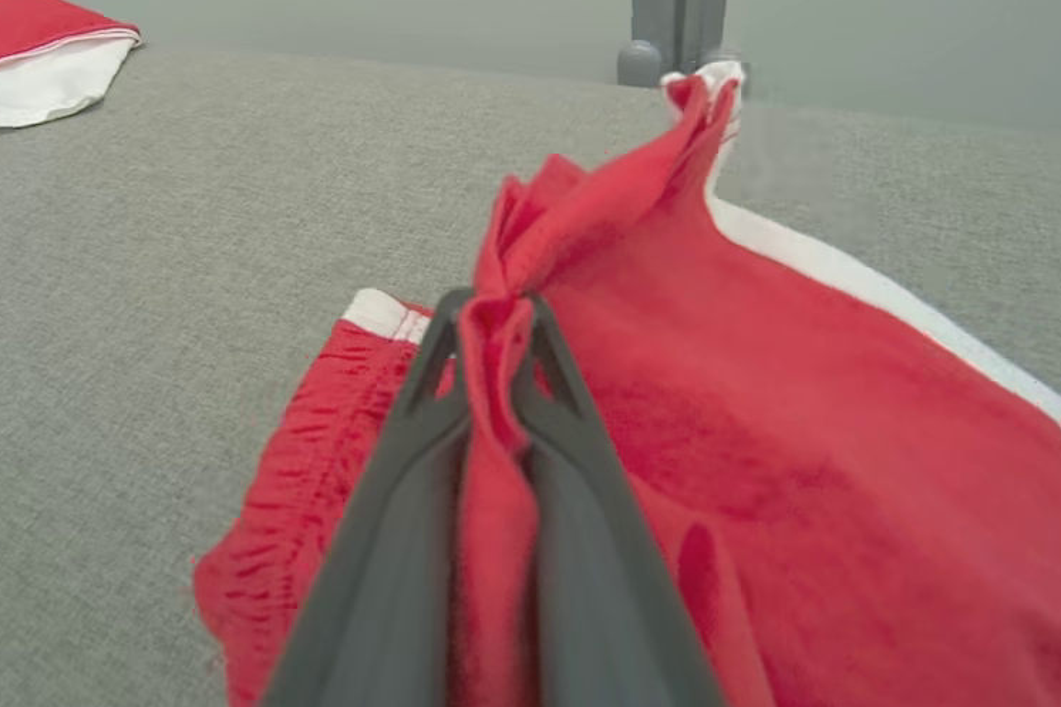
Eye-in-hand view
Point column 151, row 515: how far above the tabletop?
0.0 centimetres
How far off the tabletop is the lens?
17.8 centimetres
